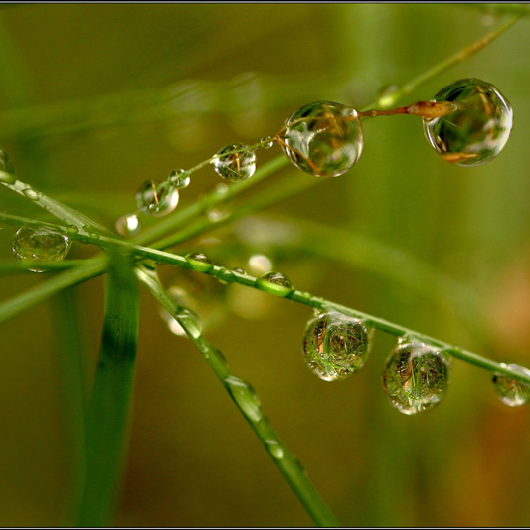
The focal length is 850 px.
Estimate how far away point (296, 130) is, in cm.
3.8
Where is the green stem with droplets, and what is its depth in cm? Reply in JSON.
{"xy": [251, 283], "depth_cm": 3.7}
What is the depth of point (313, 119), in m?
0.04
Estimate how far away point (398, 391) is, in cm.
4.2
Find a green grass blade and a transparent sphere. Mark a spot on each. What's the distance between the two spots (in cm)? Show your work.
Green grass blade: at (111, 399), depth ≈ 3.9 cm
Transparent sphere: at (470, 123), depth ≈ 3.8 cm
Gap across the image ≈ 2.1 cm
Depth gap = 3.9 - 3.8 = 0.1 cm
Total distance = √(gap across the image² + depth gap²) = √(2.1² + 0.1²) = 2.1 cm
